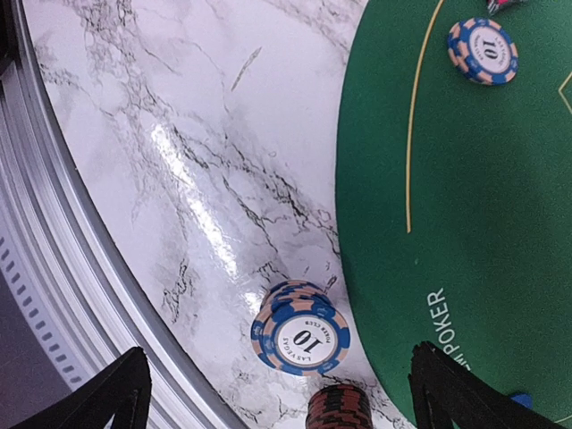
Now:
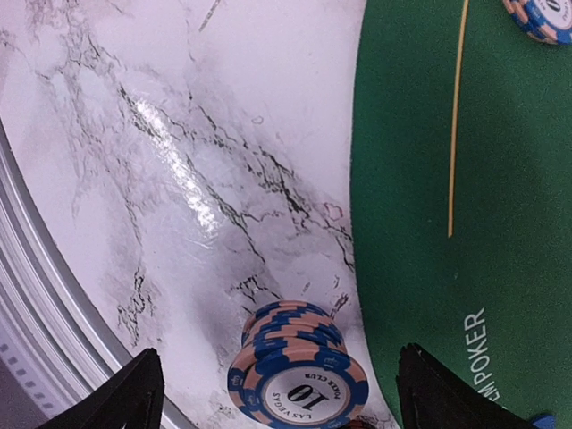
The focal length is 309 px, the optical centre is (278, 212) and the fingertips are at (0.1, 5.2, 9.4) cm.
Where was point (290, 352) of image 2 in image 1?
[294, 304]
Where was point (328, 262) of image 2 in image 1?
[321, 251]
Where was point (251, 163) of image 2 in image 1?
[268, 183]
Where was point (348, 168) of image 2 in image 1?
[333, 185]
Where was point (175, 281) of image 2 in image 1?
[212, 268]
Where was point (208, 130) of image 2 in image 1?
[239, 160]
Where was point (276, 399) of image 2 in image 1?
[285, 343]
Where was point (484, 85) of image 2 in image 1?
[433, 122]
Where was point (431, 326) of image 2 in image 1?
[400, 300]
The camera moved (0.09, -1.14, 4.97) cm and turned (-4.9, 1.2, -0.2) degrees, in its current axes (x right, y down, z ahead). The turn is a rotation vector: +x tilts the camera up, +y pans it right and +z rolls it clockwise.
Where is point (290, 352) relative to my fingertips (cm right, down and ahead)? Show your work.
Match in image 1: (294, 304)
Lens distortion: too large to triangulate
Depth by eye ≈ 8.2 cm
Right of the camera ≈ 0.3 cm
Down from the camera ≈ 4.0 cm
From the fingertips = (right, down, depth) - fingertips = (0.3, 4.0, 8.2) - (0.1, 5.2, 9.4) = (0.2, -1.2, -1.2) cm
If I closed now, would that point be between the fingertips? maybe
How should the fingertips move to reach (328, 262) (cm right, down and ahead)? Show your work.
Match in image 1: (321, 251)
Lens distortion: small
Without the rotation = (321, 251) rotated by (4.9, -1.2, 0.2) degrees = (314, 224)
Shift in y = 224 - 262 = -38 px
Pixels from centre = 224 - 212 = 12 px
Depth = (focal length × move down - pixels from centre × move ahead) / shift = (309 × (-1.14) - 12 × 4.97) / (-38) = (-352.26 - 59.64) / (-38) = -411.9 / (-38) = 10.8 cm
Right of the camera = (x - centre x) × depth / focal length = (328 - 278) × 10.8 / 309 = 1.7 cm
Down from the camera = (y - centre y) × depth / focal length = (262 - 212) × 10.8 / 309 = 1.7 cm
From the fingertips = (right, down, depth) - fingertips = (1.7, 1.7, 10.8) - (0.1, 5.2, 9.4) = (1.6, -3.5, 1.4) cm
If I closed now, would that point be between the fingertips? no
